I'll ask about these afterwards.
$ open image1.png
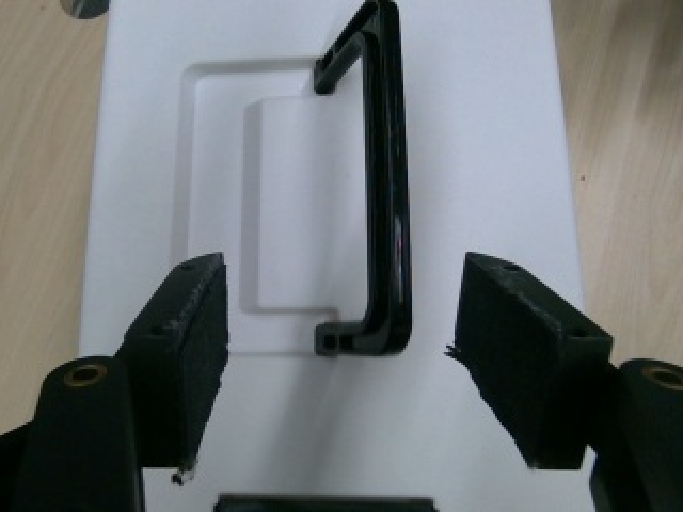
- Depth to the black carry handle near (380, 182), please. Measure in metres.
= 0.124
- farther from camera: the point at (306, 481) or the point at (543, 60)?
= point at (543, 60)
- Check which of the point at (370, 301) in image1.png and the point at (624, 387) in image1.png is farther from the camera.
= point at (370, 301) in image1.png
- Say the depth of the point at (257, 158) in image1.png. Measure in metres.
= 0.171
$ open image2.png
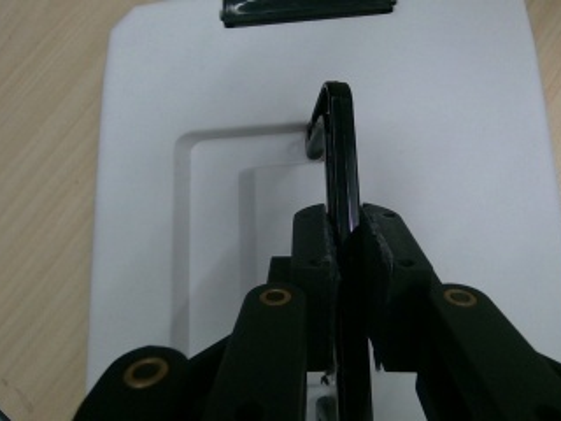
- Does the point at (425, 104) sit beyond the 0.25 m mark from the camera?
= Nope.
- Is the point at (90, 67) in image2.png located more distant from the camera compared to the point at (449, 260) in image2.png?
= Yep.
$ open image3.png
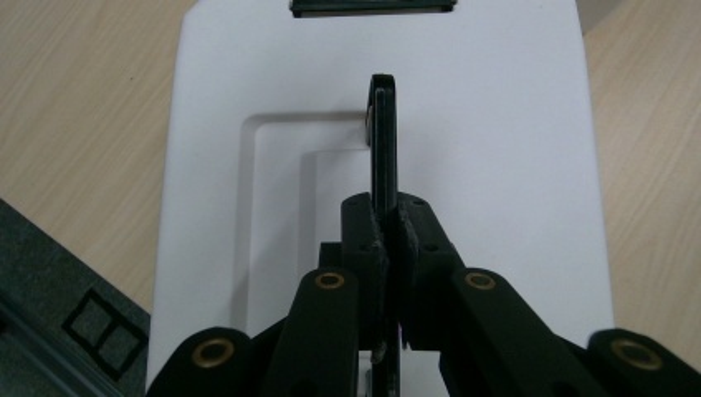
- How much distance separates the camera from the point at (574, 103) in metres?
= 0.125
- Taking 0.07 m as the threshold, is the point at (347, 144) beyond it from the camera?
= Yep.
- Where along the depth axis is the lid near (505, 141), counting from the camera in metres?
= 0.125
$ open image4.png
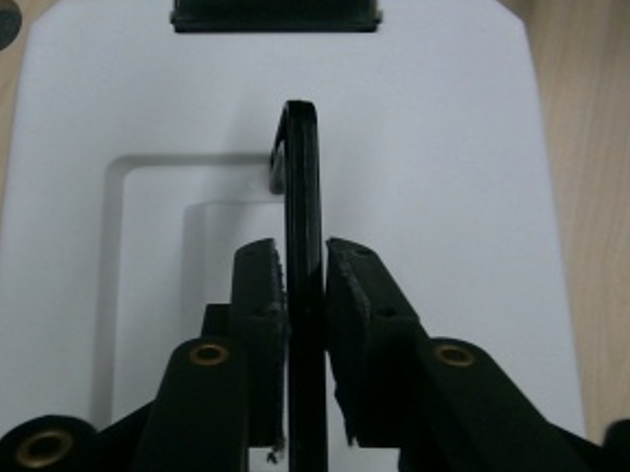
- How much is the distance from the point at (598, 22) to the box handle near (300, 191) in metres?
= 0.344
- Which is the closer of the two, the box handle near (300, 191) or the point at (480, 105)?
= box handle near (300, 191)
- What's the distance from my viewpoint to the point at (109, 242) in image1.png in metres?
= 0.162
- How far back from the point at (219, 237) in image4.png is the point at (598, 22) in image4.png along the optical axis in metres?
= 0.213
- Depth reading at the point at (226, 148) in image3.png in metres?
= 0.140
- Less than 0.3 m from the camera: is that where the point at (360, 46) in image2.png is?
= Yep.
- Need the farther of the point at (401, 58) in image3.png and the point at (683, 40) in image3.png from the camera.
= point at (683, 40) in image3.png
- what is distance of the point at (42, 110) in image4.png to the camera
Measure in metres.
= 0.145
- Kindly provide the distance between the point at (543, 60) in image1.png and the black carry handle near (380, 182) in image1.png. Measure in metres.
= 0.093
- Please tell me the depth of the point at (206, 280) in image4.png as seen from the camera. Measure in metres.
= 0.134
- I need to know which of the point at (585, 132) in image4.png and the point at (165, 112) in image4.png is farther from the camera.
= point at (585, 132) in image4.png
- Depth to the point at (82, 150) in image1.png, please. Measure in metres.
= 0.322
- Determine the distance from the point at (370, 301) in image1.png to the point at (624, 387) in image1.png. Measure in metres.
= 0.065
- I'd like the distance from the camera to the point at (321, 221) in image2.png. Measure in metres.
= 0.096
